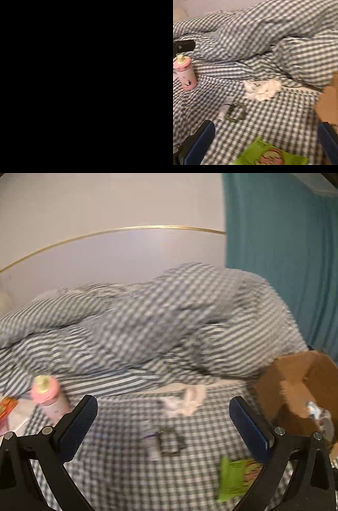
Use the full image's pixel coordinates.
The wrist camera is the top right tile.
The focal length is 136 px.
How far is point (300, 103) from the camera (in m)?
0.449
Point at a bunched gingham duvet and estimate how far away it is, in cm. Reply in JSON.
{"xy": [289, 33], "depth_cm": 43.7}
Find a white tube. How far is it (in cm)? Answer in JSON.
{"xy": [223, 111], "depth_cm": 41.9}
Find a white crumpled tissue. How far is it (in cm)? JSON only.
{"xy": [264, 89], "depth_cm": 46.7}
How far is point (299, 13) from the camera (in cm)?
39.7
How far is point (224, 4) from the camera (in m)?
1.252
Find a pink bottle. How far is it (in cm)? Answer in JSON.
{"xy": [185, 74], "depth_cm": 50.7}
